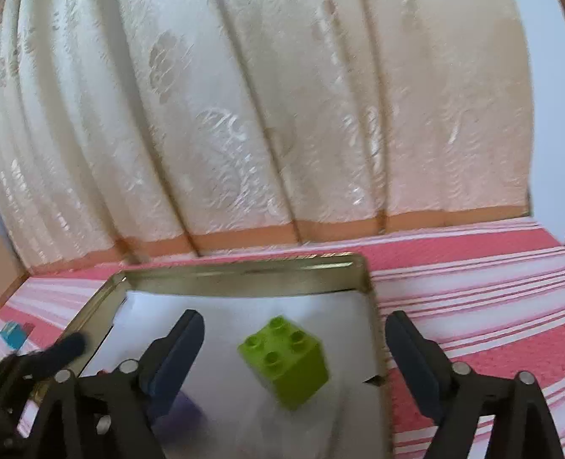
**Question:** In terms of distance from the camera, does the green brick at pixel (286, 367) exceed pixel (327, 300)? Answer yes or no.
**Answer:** No

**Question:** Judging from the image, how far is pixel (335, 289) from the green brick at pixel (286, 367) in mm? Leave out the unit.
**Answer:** 136

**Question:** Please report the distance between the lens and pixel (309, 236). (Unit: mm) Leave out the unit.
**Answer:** 345

